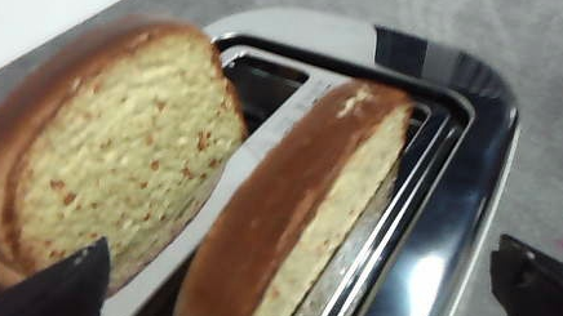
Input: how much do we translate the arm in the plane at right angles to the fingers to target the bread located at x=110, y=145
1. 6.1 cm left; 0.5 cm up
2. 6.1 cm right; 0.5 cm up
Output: 1
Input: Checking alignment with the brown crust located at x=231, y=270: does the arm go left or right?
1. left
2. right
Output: 1
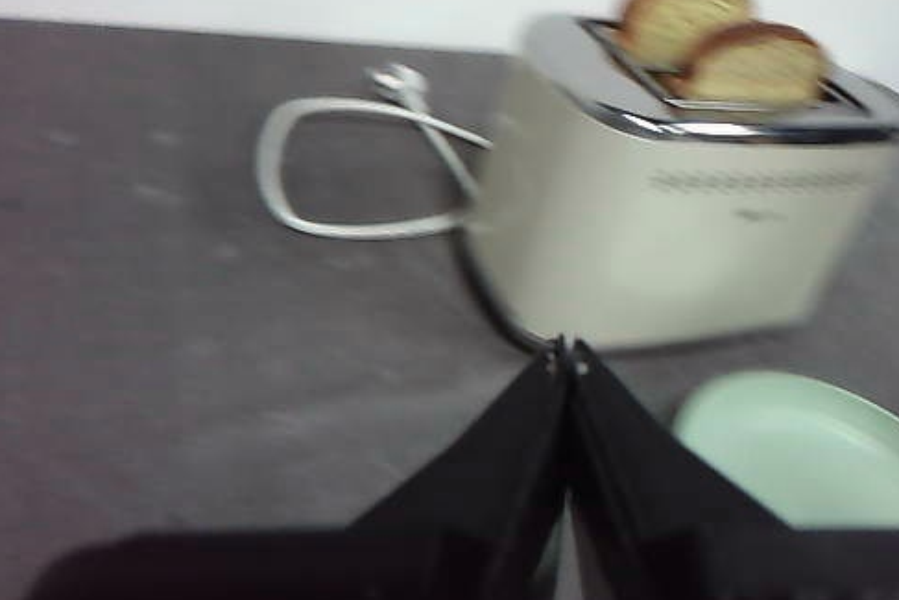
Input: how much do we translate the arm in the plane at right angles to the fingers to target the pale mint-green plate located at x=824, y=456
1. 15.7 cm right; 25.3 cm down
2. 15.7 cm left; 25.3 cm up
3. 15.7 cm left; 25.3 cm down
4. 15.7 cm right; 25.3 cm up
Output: 1
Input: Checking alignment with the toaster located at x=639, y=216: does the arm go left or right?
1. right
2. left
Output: 1
